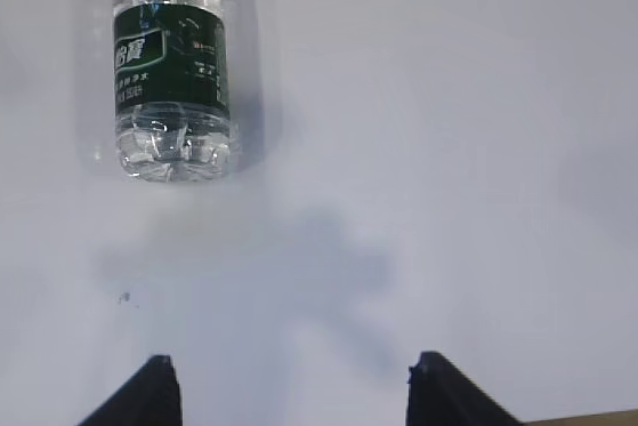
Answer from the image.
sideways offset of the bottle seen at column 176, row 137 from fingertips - left by 0.055m
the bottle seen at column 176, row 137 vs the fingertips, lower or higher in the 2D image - higher
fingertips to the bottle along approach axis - 0.184m
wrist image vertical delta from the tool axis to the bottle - up by 0.009m
